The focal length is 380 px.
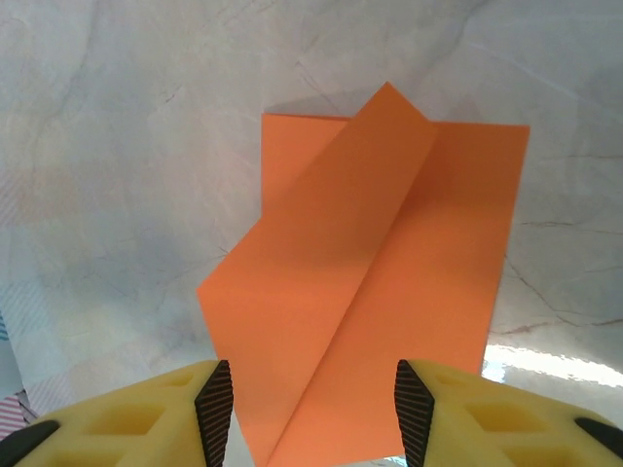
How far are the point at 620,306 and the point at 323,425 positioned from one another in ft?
0.405

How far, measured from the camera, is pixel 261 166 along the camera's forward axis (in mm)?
157

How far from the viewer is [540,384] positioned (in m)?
0.109

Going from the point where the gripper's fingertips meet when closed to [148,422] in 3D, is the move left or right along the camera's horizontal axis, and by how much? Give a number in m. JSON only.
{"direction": "left", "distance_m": 0.031}

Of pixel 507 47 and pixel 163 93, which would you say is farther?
pixel 163 93

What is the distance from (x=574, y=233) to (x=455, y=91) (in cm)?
4.8

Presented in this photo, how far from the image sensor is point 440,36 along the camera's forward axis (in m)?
0.104

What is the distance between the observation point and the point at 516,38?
9.3 centimetres

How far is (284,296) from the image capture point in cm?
10.2

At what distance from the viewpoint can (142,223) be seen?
22.9 cm

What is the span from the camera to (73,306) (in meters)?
0.342

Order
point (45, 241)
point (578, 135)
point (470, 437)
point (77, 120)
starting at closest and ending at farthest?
point (470, 437)
point (578, 135)
point (77, 120)
point (45, 241)

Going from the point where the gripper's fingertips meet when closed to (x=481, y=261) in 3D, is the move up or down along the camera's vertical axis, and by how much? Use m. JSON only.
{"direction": "up", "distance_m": 0.027}

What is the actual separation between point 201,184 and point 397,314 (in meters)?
0.110

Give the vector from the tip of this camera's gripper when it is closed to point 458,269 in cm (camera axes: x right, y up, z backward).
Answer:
(4.4, 2.4, -2.3)

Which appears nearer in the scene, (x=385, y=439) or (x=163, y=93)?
(x=385, y=439)

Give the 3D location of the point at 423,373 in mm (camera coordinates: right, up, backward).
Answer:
(24, -29, -79)

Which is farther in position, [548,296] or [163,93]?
[163,93]

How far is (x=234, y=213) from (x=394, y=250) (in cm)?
8.0

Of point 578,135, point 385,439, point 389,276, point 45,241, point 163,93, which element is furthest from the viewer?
point 45,241

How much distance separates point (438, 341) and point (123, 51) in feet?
0.676

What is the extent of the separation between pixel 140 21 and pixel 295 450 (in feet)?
0.730

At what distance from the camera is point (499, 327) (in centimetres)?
11.3

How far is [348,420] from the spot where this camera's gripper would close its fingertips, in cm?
8.1

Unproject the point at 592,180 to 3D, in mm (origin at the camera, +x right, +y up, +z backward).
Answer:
(68, 13, -91)

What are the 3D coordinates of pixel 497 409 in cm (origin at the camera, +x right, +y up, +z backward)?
(3.5, -3.2, -6.9)

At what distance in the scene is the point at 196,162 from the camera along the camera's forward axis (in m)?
0.183
